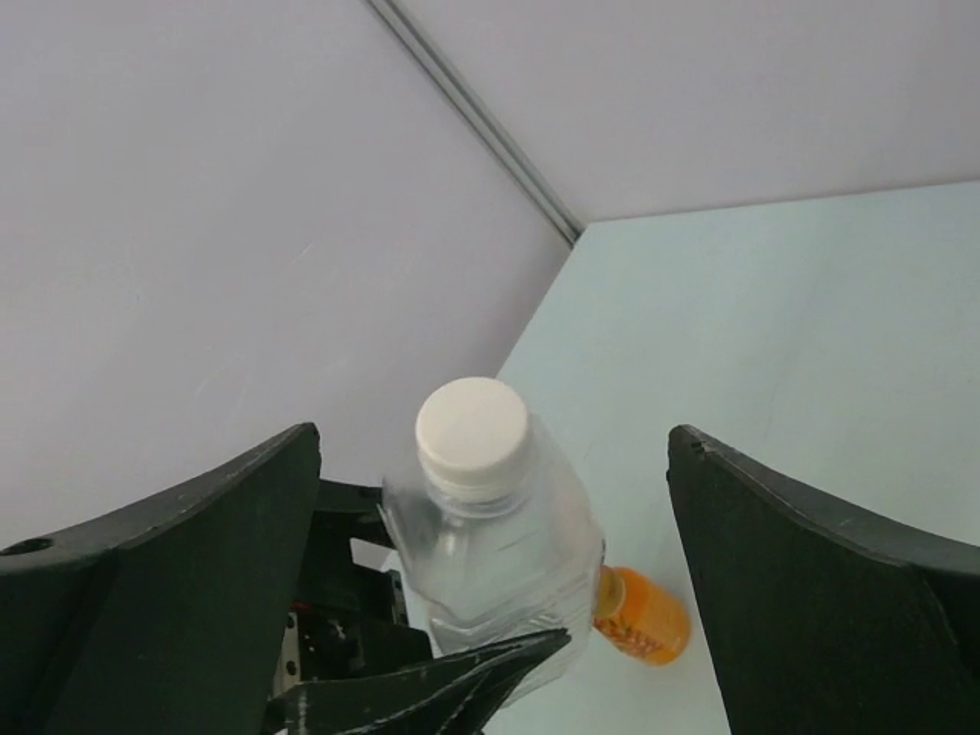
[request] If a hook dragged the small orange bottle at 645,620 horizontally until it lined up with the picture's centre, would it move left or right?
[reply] Left
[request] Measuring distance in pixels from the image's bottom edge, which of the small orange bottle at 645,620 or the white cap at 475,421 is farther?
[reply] The white cap
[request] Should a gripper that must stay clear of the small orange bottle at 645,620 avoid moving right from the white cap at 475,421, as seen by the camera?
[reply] Yes
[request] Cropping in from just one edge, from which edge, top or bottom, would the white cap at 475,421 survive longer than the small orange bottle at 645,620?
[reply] Bottom
